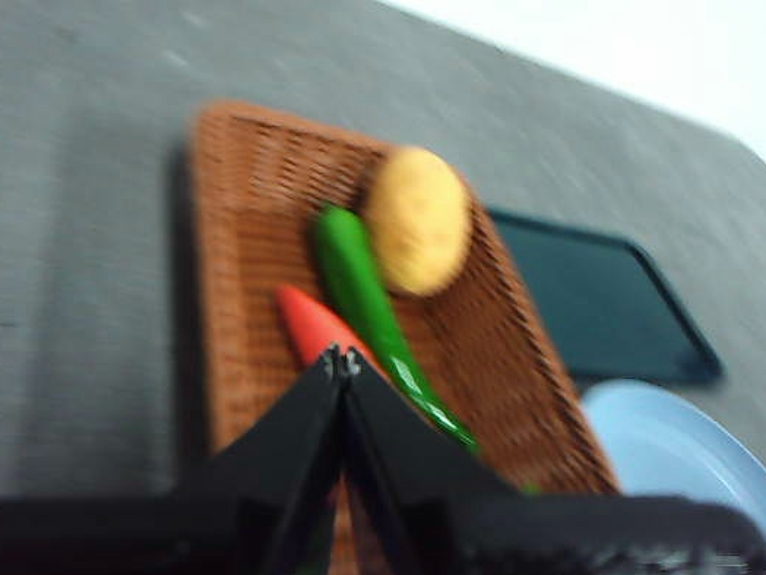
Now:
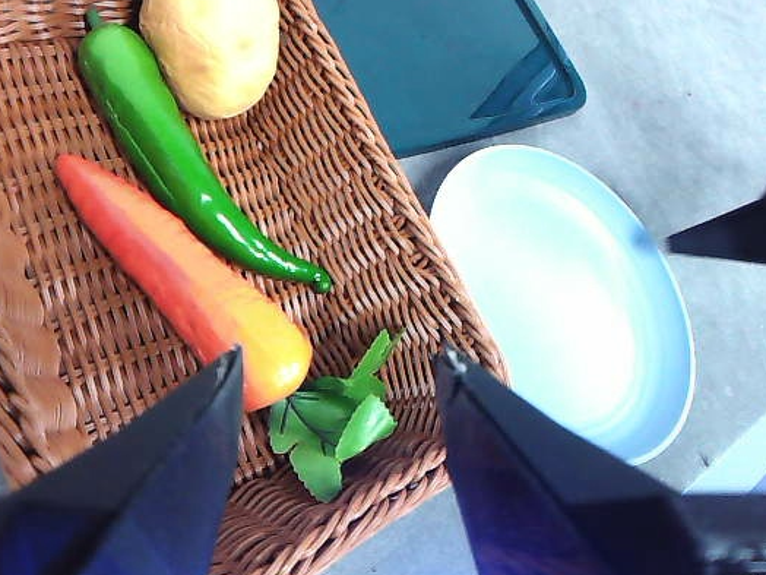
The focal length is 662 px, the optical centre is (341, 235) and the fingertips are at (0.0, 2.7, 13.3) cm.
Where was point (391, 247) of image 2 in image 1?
[544, 426]
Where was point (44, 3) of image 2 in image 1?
[292, 189]
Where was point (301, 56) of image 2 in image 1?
[483, 264]
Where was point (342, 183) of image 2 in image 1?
[504, 367]
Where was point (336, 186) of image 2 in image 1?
[498, 368]
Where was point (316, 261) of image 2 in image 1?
[466, 431]
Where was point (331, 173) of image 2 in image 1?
[494, 357]
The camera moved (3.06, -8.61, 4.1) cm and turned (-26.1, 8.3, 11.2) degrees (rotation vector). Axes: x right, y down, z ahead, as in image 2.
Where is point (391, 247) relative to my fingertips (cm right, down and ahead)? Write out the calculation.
In image 1: (544, 426)
Lens distortion: small
With the camera's turn undone = (544, 426) rotated by (26.1, -8.3, -11.2) degrees = (442, 86)
Shift in y = 86 - 247 = -161 px
Pixels from centre = 86 - 235 = -149 px
Depth = (focal length * move down - pixels from centre * move ahead) / shift = (662 * (-8.61) - (-149) * 4.1) / (-161) = (-5699.82 - (-610.9)) / (-161) = -5088.92 / (-161) = 31.6 cm
Right of the camera = (x - centre x) * depth / focal length = (391 - 341) * 31.6 / 662 = 2.4 cm
Down from the camera = (y - centre y) * depth / focal length = (247 - 235) * 31.6 / 662 = 0.6 cm
Offset = (right, down, depth) - fingertips = (2.4, 0.6, 31.6) - (0.0, 2.7, 13.3) = (2.4, -2.1, 18.3) cm
Between the fingers? no
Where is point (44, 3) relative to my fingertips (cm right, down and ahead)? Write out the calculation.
In image 1: (292, 189)
Lens distortion: small
With the camera's turn undone = (292, 189) rotated by (26.1, -8.3, -11.2) degrees = (135, -128)
Shift in y = -128 - 3 = -131 px
Pixels from centre = -128 - 235 = -363 px
Depth = (focal length * move down - pixels from centre * move ahead) / shift = (662 * (-8.61) - (-363) * 4.1) / (-131) = (-5699.82 - (-1488.3)) / (-131) = -4211.52 / (-131) = 32.1 cm
Right of the camera ≈ -14.3 cm
Down from the camera ≈ -11.1 cm
Offset = (right, down, depth) - fingertips = (-14.3, -11.1, 32.1) - (0.0, 2.7, 13.3) = (-14.3, -13.8, 18.8) cm
Between the fingers? no
